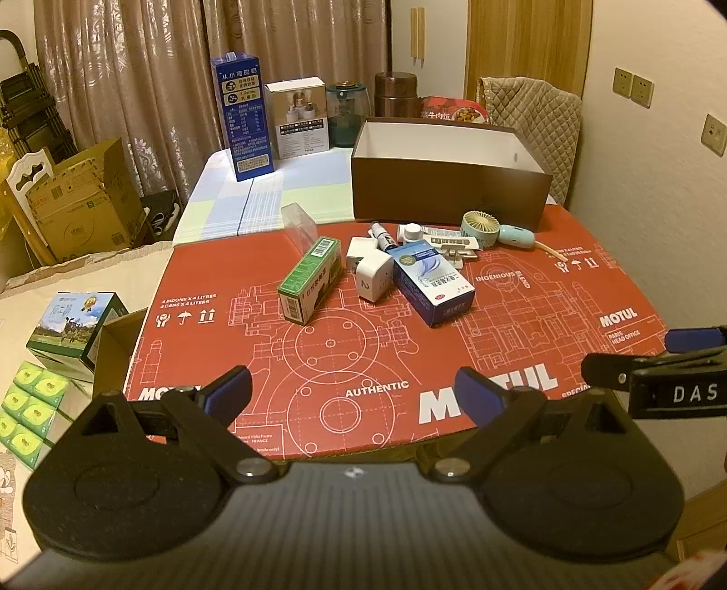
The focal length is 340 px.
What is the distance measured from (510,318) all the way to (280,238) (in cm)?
38.4

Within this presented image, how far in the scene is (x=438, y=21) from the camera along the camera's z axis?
858mm

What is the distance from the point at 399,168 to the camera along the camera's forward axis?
1.662 feet

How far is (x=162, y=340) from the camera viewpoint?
1.331 feet

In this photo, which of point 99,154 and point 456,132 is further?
point 99,154

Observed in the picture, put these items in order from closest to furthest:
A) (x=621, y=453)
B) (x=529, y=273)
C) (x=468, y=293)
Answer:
(x=621, y=453) < (x=468, y=293) < (x=529, y=273)

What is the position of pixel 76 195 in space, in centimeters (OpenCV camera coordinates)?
(-102.7, -34.2, 90.3)

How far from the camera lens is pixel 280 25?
1.24 meters

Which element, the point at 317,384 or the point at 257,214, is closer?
the point at 317,384

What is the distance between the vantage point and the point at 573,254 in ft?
1.66

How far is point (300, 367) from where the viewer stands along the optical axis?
0.38 meters

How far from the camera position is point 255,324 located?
425 mm

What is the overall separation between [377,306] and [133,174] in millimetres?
1838

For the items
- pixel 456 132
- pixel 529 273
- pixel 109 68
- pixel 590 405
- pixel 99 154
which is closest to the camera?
pixel 590 405

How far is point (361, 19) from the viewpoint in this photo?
51.07 inches

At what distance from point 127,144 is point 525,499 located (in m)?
2.06

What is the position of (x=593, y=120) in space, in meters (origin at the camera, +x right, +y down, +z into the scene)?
(0.846, -0.593, 0.867)

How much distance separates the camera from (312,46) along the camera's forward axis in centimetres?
133.7

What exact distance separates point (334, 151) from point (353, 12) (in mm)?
1086

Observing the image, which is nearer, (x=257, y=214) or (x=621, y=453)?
(x=621, y=453)

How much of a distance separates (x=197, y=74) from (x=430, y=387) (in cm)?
172.9

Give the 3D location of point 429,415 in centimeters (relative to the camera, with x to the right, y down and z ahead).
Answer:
(7.8, 13.2, 32.7)

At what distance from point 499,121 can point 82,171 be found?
4.664ft
